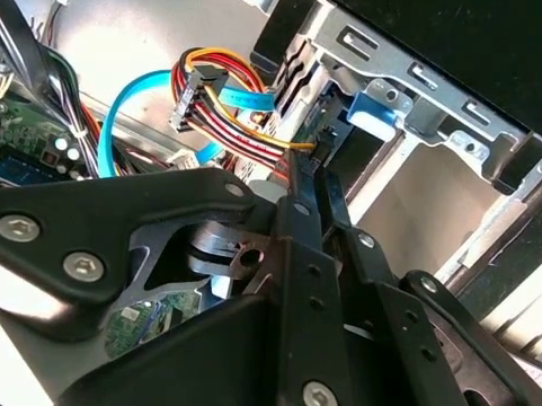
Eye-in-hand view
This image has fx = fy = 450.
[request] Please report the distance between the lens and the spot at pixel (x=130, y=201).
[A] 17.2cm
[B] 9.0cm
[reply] B
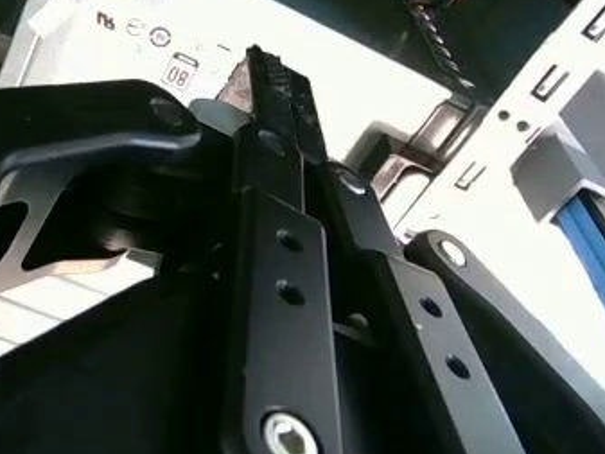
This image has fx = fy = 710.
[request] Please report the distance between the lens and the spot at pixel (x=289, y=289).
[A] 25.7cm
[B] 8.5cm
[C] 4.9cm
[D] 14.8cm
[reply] B
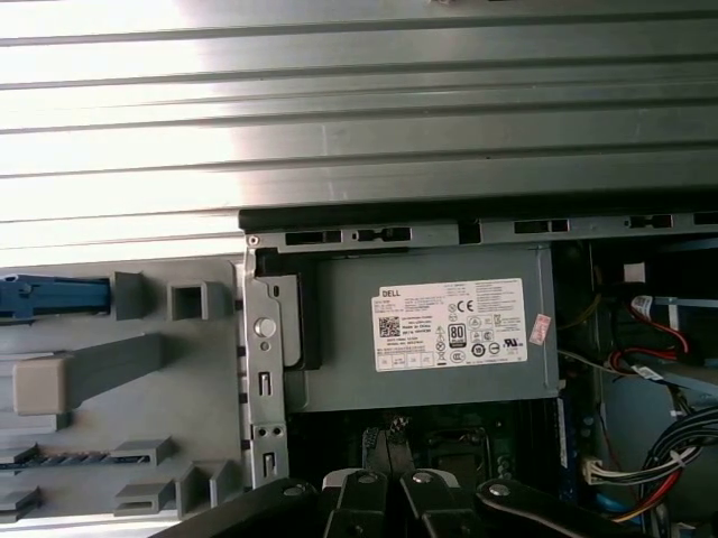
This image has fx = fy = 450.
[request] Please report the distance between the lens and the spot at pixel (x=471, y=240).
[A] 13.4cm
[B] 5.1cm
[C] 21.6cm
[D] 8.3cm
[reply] C
